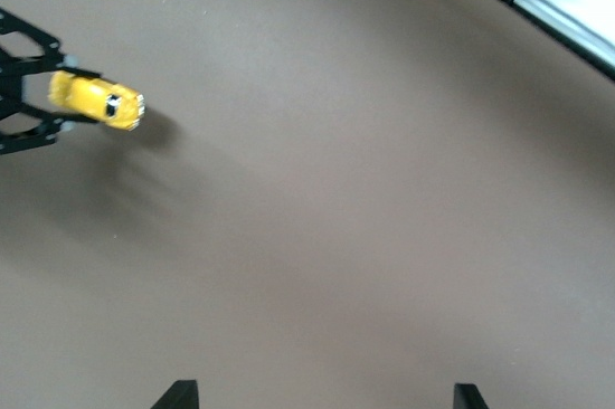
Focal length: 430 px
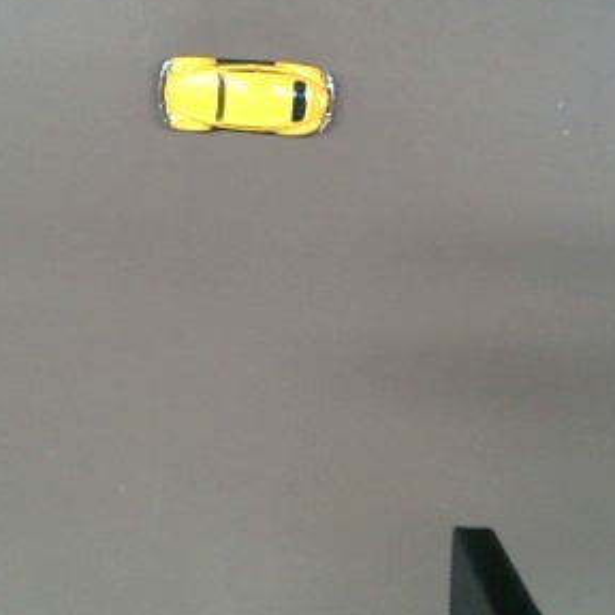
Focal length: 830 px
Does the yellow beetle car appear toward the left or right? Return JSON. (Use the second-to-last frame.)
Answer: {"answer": "left"}
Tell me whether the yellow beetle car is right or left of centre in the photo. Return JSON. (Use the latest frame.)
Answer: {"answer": "left"}
